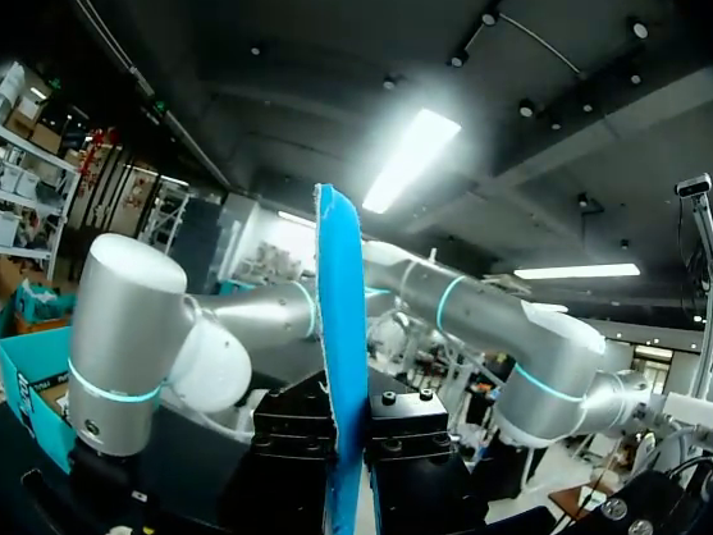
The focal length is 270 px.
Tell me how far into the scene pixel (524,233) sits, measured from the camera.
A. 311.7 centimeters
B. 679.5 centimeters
A. 311.7 centimeters
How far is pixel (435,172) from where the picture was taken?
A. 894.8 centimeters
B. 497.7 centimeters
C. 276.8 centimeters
C. 276.8 centimeters
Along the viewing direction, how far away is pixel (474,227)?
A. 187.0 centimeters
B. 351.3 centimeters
B. 351.3 centimeters
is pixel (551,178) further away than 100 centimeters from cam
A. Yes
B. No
A. Yes
